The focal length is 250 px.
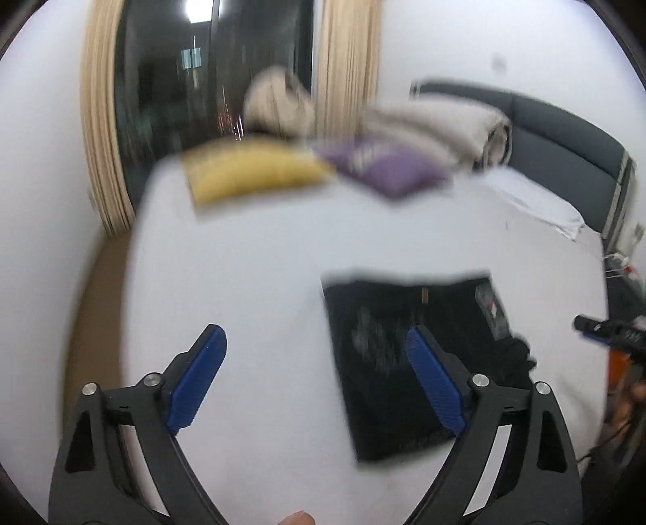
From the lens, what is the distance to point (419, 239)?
0.577 m

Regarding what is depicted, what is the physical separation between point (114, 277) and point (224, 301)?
1.550m

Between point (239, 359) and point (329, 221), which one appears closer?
point (239, 359)

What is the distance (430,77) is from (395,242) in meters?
2.106

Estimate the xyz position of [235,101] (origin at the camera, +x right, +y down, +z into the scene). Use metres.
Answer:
(-0.786, -1.614, 2.063)

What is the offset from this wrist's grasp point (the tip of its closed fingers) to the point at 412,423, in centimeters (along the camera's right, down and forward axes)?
(10.2, 13.2, 7.6)

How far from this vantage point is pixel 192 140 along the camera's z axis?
84.79 inches

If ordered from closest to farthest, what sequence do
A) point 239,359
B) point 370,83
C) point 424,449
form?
1. point 424,449
2. point 239,359
3. point 370,83

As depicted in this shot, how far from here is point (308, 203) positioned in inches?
27.94

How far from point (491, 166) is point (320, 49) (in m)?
1.886

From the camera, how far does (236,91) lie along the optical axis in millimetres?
2014

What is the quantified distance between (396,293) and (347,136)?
2.416 metres

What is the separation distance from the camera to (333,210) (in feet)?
2.240

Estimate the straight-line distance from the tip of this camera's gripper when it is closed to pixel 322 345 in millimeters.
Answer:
219

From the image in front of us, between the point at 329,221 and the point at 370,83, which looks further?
the point at 370,83

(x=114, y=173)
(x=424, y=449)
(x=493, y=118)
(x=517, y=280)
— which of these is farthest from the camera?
(x=114, y=173)

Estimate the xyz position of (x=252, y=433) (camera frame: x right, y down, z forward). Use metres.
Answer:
(-0.069, 0.190, 0.226)

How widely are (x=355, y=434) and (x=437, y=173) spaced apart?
0.900 metres

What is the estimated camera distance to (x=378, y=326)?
306mm

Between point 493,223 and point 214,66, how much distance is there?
2641 millimetres

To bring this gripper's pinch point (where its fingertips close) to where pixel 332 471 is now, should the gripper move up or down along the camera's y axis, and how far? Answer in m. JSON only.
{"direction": "down", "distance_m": 0.182}

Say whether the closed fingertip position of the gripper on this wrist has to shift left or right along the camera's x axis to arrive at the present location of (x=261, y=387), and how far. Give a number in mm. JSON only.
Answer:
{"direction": "left", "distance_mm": 64}

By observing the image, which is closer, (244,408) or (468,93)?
(244,408)

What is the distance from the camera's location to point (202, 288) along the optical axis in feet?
1.341

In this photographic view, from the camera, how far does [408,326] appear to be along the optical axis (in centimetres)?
30.8

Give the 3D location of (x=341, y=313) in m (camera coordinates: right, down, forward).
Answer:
(0.037, 0.070, 0.331)

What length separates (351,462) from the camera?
0.658ft
